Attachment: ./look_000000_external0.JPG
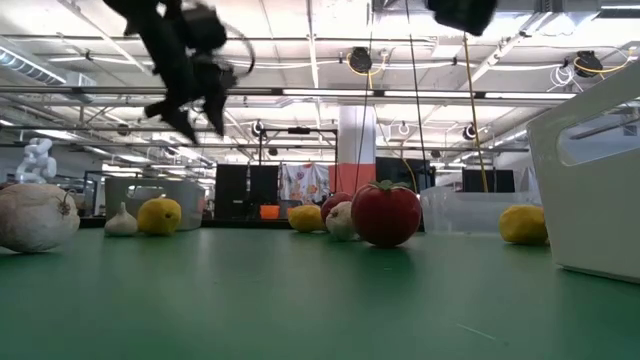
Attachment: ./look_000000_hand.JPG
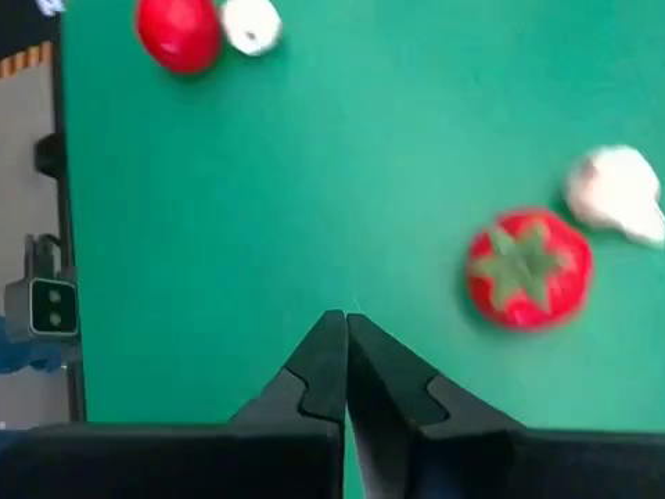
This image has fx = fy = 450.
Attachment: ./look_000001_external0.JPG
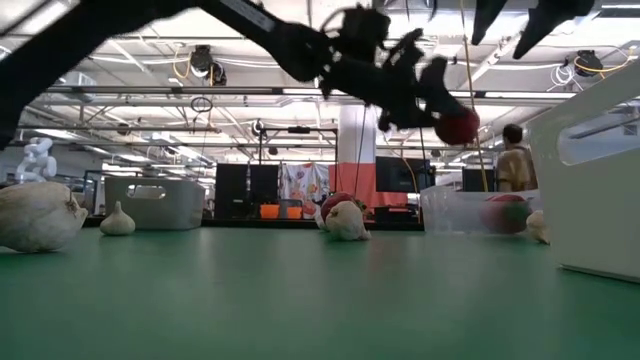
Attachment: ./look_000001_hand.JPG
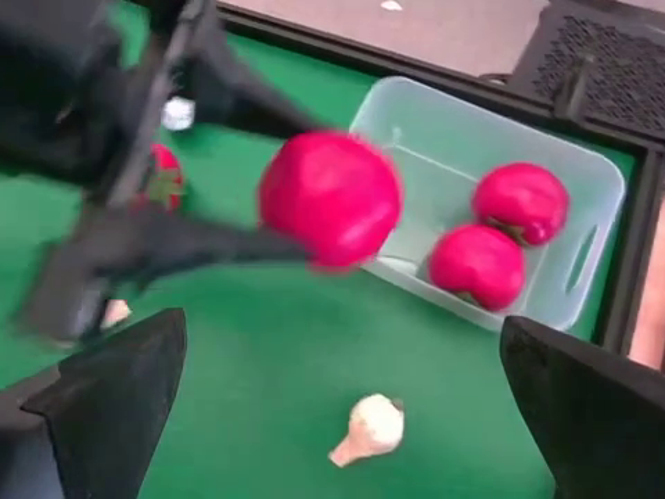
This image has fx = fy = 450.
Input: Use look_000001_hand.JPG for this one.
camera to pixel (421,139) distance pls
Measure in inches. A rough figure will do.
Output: 16 inches
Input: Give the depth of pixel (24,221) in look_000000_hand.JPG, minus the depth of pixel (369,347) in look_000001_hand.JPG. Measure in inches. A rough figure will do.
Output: 42 inches
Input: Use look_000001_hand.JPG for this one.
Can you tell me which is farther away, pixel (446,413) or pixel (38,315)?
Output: pixel (446,413)
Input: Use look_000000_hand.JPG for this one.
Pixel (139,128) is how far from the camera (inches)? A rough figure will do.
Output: 15 inches
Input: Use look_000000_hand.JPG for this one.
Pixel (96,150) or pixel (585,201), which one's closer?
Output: pixel (585,201)
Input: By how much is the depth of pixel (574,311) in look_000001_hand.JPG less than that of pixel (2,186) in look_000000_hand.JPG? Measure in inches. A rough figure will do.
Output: 47 inches
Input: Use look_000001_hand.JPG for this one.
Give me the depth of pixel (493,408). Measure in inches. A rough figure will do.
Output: 14 inches
